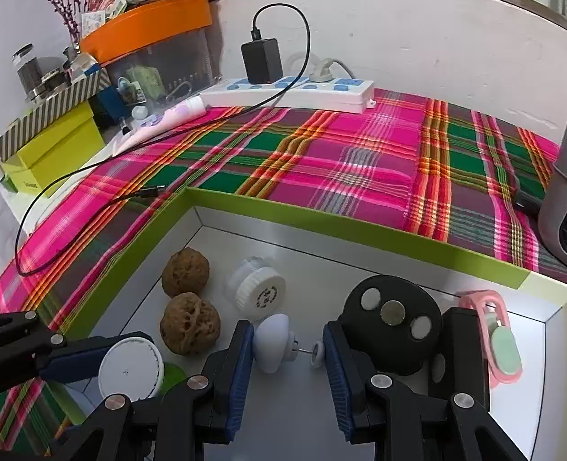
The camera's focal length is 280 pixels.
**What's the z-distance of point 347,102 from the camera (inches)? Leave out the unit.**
11.8

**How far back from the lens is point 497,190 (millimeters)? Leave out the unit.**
185

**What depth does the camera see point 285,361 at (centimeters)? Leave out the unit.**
10.7

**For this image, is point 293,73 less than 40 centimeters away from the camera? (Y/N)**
N

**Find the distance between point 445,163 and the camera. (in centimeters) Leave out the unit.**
21.7

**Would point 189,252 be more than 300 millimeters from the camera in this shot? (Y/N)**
N

